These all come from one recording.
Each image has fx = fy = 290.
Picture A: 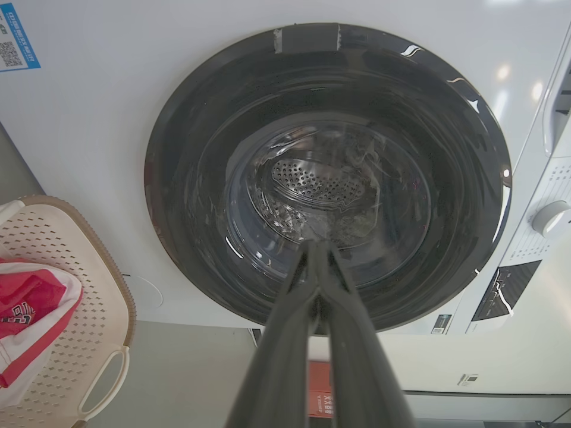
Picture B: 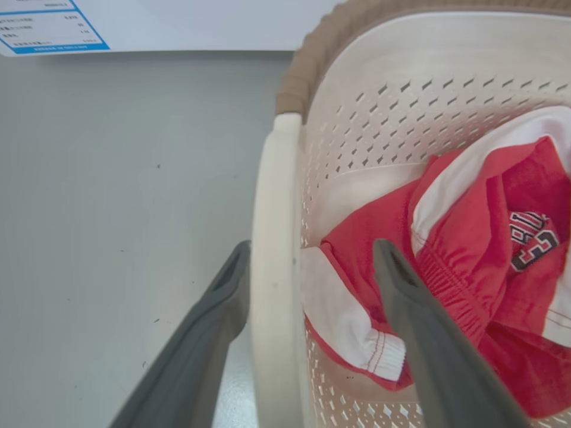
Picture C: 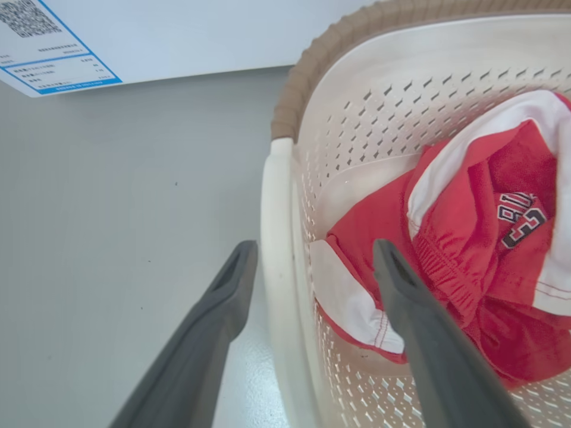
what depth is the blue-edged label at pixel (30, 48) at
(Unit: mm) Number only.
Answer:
206
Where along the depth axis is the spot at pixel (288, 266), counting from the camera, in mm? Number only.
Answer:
106
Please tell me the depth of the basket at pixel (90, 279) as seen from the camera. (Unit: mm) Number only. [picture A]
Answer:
505
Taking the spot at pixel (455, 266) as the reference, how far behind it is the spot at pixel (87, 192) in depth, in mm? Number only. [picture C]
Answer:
100
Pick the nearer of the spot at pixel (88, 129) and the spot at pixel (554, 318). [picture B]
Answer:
spot at pixel (554, 318)
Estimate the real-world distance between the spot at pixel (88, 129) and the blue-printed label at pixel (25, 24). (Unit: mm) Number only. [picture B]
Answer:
73
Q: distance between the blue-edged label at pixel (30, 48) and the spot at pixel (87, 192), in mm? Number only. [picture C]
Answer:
111
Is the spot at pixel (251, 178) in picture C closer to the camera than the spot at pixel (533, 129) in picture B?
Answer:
Nope
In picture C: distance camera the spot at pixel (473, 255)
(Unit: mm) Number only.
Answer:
167
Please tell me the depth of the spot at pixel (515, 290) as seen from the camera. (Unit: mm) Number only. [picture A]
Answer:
502
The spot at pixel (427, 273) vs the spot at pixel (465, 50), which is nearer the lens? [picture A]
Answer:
spot at pixel (465, 50)
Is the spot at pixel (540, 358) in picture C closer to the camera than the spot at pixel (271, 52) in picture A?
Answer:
Yep
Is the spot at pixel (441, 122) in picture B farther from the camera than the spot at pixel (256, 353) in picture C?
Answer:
Nope
